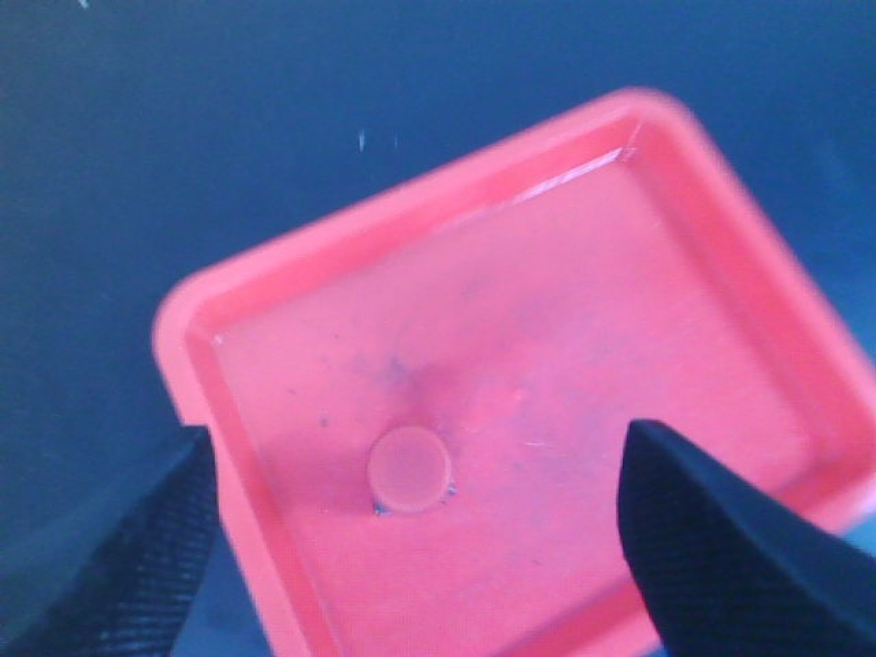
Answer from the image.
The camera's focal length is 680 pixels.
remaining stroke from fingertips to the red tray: 29cm
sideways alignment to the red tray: 10cm to the right
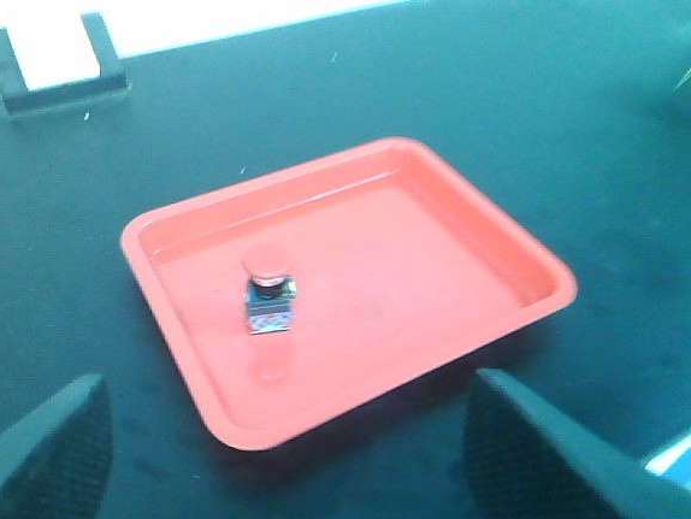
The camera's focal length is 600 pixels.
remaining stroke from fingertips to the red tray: 41cm
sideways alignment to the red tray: 11cm to the right
